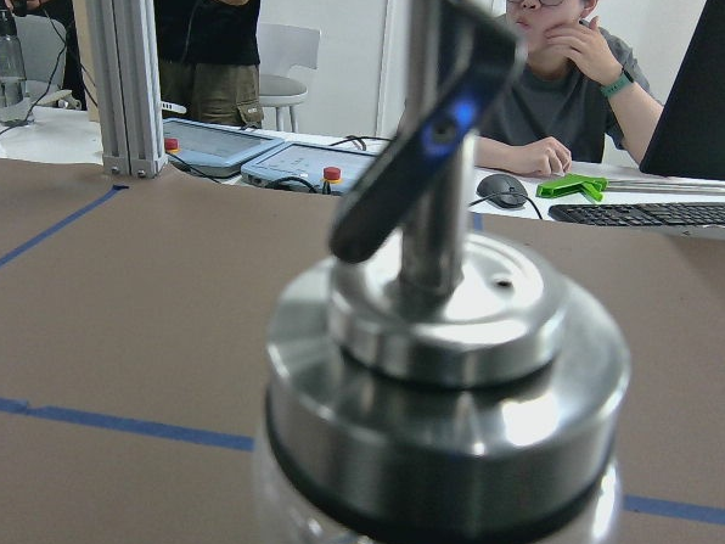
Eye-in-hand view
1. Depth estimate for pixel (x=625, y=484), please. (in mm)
About 299 millimeters from the camera.
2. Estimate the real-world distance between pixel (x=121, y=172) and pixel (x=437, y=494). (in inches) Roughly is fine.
roughly 25 inches
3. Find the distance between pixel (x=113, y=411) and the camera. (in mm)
That's 318 millimeters.
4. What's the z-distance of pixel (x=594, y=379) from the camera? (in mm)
Roughly 140 millimeters from the viewpoint.
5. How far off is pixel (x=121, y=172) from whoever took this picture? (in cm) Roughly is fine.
The camera is 65 centimeters from pixel (x=121, y=172).
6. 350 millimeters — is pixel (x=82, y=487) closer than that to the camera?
yes
